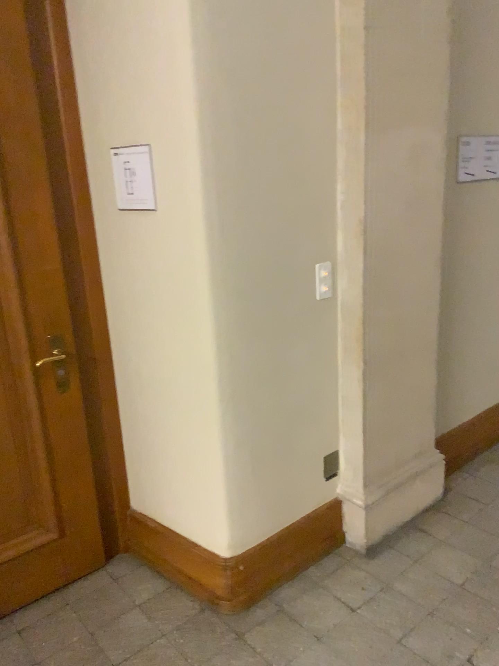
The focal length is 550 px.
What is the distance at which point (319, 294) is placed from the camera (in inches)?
86.7

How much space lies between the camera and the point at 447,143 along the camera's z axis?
264 centimetres

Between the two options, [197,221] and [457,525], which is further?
[457,525]

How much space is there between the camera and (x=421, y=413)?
8.43ft

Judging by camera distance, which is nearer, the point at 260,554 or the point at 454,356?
the point at 260,554

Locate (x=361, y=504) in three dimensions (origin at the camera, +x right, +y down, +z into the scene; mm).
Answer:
(487, 771, 2377)

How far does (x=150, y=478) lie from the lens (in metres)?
2.32

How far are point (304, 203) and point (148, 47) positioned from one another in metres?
0.74

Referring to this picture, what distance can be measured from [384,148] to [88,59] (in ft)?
3.75

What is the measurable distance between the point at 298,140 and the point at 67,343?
3.82 feet

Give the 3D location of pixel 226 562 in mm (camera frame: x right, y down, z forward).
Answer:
(-86, 909, 2123)

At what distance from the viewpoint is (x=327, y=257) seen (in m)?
2.19

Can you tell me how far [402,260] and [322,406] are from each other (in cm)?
70

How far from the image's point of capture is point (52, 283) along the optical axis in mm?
2074

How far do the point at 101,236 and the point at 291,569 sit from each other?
156 centimetres

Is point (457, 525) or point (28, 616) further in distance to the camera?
point (457, 525)

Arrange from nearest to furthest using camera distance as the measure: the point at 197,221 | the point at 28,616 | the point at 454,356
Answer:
the point at 197,221
the point at 28,616
the point at 454,356

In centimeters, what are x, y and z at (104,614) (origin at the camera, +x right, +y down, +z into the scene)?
(-56, 112, 215)

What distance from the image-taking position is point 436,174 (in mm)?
2287

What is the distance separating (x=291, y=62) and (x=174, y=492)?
1.67m

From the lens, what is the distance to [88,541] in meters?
2.37

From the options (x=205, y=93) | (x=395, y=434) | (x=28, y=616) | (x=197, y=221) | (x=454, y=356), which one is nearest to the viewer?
(x=205, y=93)

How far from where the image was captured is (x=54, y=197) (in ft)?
6.62
